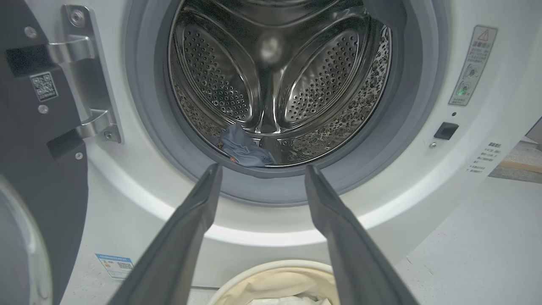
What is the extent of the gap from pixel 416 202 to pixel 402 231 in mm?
85

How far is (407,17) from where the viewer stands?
0.625 feet

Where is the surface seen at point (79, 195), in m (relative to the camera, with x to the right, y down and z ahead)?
(-0.207, 0.052, 0.219)

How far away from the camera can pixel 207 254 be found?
0.398m

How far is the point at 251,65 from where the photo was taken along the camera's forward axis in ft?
1.733

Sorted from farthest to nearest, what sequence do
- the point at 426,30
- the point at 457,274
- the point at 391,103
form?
the point at 457,274, the point at 391,103, the point at 426,30

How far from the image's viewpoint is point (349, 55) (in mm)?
505

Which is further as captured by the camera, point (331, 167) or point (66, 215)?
point (331, 167)

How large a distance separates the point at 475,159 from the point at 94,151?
0.488 metres

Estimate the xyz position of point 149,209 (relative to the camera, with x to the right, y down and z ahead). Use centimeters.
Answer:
(-17.7, 9.0, 30.5)

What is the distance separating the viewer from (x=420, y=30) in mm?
183

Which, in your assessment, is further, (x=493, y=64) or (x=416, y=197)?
(x=416, y=197)

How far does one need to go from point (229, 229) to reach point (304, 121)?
0.371 metres

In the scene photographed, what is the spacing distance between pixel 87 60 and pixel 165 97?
0.077 meters

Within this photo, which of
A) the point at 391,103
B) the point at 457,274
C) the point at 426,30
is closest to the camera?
the point at 426,30

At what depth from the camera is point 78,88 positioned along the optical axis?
7.71 inches

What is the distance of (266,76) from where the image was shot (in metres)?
0.548

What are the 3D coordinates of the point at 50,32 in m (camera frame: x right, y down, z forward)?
(-0.186, -0.098, 0.163)

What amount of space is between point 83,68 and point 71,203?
0.138 m

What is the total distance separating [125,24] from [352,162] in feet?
1.020

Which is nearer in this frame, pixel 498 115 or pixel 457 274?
pixel 498 115

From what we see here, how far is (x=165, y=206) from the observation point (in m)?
0.320

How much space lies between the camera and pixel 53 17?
15.9 centimetres
